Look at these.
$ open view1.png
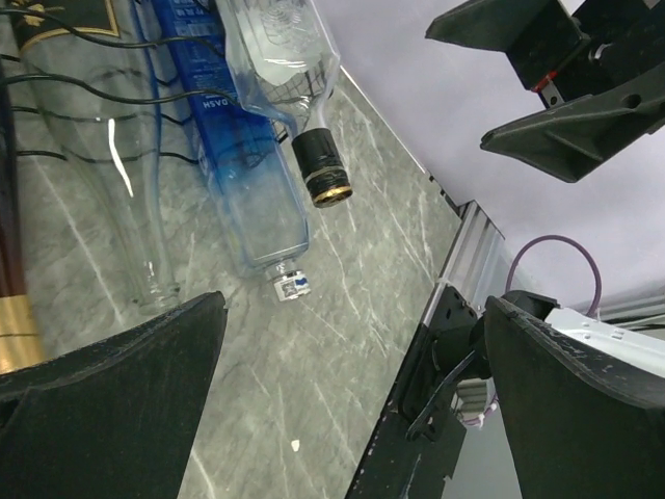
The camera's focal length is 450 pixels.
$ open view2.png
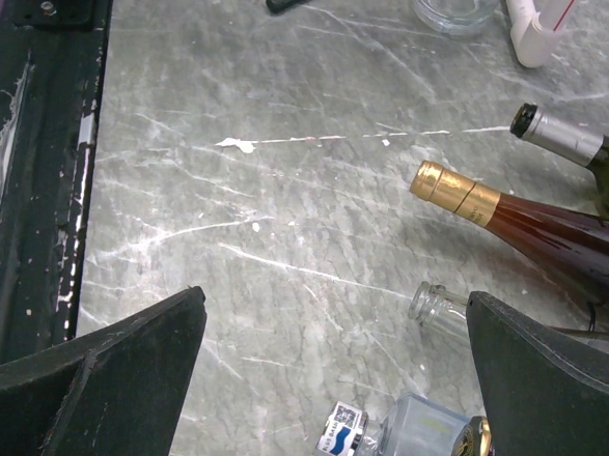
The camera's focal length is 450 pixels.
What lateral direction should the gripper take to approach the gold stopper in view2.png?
right
